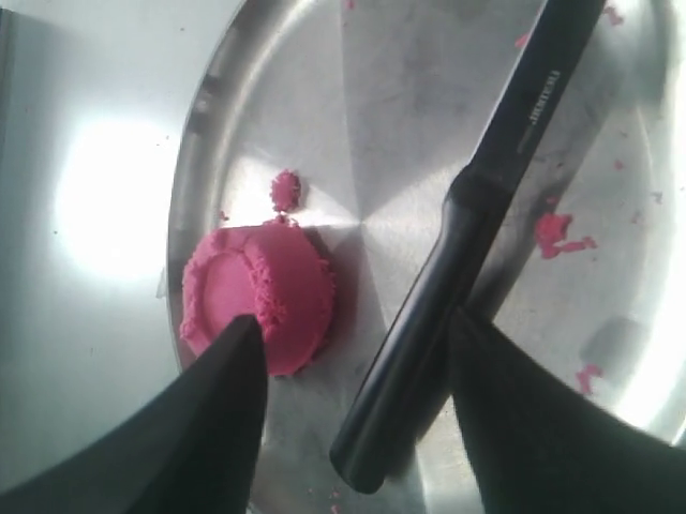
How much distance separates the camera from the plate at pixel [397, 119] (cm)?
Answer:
22.0
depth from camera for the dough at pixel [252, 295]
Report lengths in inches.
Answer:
8.5
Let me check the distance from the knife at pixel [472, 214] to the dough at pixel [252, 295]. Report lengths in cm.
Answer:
9.6
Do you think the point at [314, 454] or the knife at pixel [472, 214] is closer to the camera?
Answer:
knife at pixel [472, 214]
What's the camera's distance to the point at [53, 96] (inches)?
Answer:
20.7
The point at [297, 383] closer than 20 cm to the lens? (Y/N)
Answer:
N
